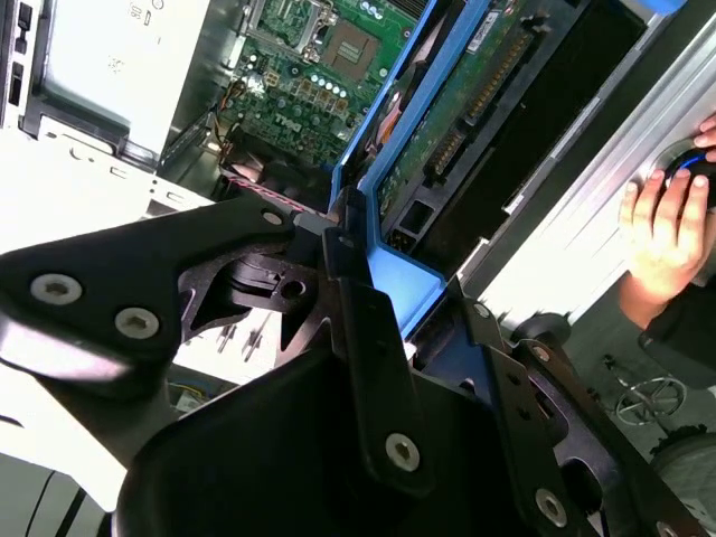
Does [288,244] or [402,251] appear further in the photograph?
[402,251]

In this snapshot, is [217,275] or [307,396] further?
[217,275]

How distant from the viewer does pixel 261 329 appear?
0.580m

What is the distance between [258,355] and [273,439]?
542 mm

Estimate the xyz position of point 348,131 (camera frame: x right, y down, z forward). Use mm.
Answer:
(-8, -133, 435)

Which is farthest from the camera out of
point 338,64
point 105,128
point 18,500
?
point 18,500

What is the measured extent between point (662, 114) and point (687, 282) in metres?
0.189

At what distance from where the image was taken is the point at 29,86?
263mm

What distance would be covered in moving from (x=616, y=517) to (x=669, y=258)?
0.491 meters

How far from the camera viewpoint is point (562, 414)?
10.7 centimetres

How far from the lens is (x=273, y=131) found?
16.95 inches

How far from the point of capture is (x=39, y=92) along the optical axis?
0.270 metres

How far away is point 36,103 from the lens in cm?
27.0

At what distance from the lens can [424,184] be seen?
132 mm

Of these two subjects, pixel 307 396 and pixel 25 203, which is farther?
pixel 25 203

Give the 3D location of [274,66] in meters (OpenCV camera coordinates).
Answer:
(-0.074, -0.181, 0.399)

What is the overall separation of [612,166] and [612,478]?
482mm

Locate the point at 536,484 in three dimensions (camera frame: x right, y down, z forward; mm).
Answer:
(30, 37, 74)

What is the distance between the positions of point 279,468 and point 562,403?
0.250ft

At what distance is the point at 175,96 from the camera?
279 millimetres

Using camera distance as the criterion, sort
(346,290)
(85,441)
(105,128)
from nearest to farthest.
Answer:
(85,441) → (346,290) → (105,128)

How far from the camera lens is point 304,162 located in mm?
404

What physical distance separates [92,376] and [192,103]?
0.307 meters
